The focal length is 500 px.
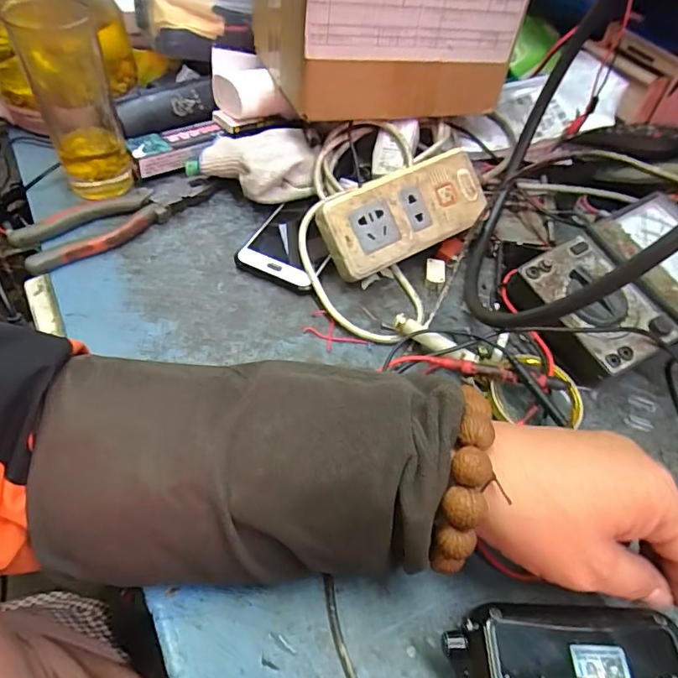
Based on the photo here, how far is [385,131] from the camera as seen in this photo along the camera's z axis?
478mm

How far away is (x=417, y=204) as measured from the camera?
16.74 inches

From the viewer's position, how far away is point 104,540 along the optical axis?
232 mm

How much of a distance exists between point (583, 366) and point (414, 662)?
0.23 metres

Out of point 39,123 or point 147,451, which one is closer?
point 147,451

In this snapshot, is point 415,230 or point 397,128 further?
point 397,128

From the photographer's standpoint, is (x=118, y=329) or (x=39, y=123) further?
(x=39, y=123)

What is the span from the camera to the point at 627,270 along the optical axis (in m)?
0.28

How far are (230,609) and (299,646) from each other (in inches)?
1.65

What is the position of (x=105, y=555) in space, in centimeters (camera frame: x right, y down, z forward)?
(-11.2, 10.4, 23.7)

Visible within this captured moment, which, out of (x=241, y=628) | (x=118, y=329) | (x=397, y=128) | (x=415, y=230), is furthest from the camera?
(x=397, y=128)

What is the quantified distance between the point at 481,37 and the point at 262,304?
0.30m

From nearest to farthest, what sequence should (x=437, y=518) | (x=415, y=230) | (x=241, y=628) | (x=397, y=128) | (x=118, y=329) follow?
(x=437, y=518)
(x=241, y=628)
(x=118, y=329)
(x=415, y=230)
(x=397, y=128)

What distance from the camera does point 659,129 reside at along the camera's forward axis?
52.1 cm

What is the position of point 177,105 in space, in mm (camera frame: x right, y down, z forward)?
(-168, -243, 515)

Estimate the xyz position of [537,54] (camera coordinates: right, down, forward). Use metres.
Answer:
(0.249, -0.358, 0.622)

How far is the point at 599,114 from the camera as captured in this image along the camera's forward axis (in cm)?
51.3

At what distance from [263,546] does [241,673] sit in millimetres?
73

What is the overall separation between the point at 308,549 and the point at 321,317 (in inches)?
8.18

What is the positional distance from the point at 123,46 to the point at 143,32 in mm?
96

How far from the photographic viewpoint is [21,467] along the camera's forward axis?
23.5 centimetres

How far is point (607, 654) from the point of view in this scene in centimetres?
23.3

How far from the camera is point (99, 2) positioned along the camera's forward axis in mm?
497
